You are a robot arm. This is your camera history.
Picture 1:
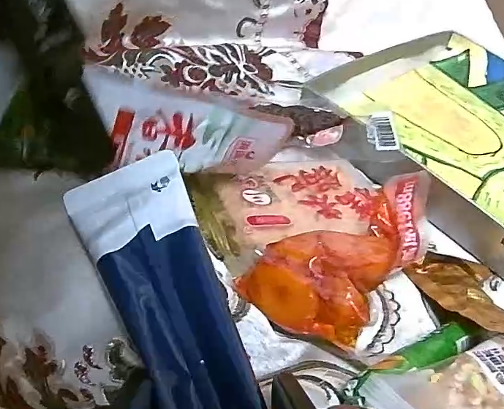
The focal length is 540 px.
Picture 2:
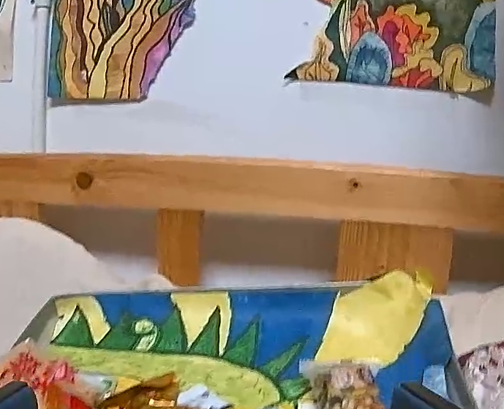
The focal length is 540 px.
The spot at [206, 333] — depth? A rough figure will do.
474 mm
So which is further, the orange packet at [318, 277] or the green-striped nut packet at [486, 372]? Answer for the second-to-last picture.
the orange packet
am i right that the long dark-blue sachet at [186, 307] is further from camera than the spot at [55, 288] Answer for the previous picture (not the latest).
no
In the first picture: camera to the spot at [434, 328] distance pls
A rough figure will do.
263 mm
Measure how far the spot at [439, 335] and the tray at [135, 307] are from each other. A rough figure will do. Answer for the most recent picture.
272 mm
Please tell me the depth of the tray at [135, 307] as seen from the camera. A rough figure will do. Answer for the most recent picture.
495 mm
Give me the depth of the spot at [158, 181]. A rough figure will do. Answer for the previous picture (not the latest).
174 mm
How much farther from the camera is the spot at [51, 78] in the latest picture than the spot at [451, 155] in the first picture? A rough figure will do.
219 mm
